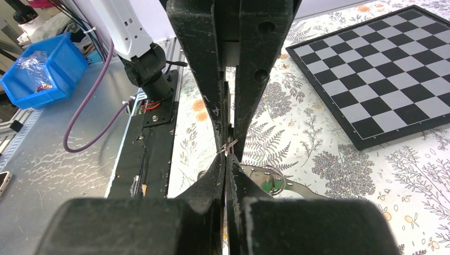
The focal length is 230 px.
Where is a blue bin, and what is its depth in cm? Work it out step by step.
Location: (66, 63)
Opposite edges: (9, 97), (80, 52)
Span in pixels = sqrt((80 - 9)**2 + (97 - 52)**2) = 84 px
Physical span ~ 24.9 cm
Depth = focal length * physical span / span in pixels = 230 * 24.9 / 84 = 68.2 cm
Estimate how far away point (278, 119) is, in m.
0.452
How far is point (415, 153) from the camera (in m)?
0.343
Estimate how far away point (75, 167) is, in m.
0.509
